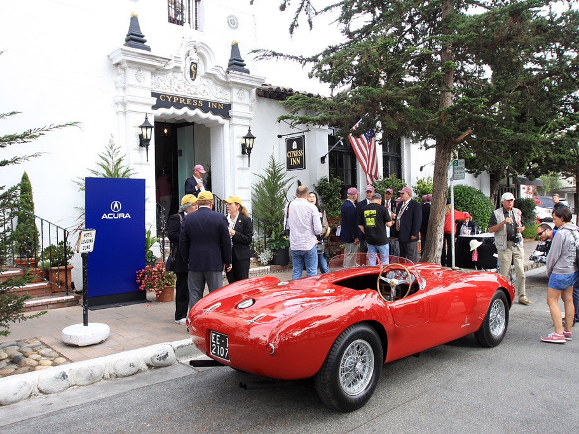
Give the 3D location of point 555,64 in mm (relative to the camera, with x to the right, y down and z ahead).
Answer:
(4931, -2827, 8423)

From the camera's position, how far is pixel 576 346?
5.35 meters

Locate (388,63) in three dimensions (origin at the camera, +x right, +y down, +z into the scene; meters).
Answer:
(1.83, -2.85, 8.32)

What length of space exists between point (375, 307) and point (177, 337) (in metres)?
2.80

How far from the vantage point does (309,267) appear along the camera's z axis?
7457 mm

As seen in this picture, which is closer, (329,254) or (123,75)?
(123,75)

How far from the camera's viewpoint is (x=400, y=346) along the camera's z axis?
13.1 feet

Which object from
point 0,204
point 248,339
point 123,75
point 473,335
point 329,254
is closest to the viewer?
point 248,339

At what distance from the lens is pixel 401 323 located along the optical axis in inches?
157

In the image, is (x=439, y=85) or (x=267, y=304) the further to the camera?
(x=439, y=85)

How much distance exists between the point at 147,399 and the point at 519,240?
6.64m

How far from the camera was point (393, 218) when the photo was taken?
9.68 metres

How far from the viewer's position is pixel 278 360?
319cm

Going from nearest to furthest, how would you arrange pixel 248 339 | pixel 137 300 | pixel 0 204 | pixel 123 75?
pixel 248 339 < pixel 0 204 < pixel 137 300 < pixel 123 75

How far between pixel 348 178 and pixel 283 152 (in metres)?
2.76

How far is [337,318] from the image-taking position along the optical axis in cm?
346

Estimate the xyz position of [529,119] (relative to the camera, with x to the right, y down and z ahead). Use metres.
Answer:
(4.62, -1.89, 8.74)

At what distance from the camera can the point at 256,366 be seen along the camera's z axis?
332cm

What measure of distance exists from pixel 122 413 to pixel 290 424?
1400 mm

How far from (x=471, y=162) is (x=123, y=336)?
49.1 feet

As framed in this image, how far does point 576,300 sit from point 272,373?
5.05 meters

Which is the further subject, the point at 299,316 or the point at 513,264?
the point at 513,264

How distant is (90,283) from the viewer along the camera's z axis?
689 centimetres
